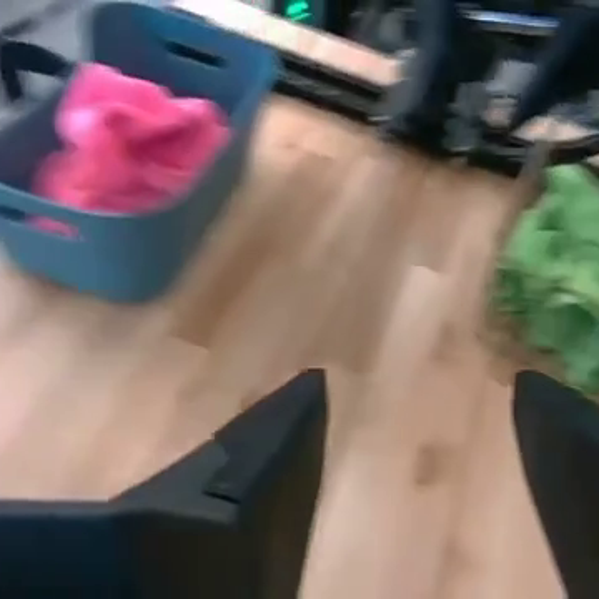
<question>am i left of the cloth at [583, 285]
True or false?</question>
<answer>true</answer>
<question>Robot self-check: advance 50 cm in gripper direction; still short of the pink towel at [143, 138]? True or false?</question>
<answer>false</answer>
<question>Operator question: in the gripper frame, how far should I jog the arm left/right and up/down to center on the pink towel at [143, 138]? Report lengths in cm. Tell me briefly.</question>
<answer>It's 20 cm to the left and 3 cm up.</answer>
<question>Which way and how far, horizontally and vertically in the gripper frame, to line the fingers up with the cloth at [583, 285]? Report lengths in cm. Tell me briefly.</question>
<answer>It's 17 cm to the right and 9 cm down.</answer>
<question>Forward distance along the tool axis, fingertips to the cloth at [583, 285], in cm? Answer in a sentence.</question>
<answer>The cloth at [583, 285] lies ahead of the gripper tips, along the gripper axis, by 35 cm.</answer>
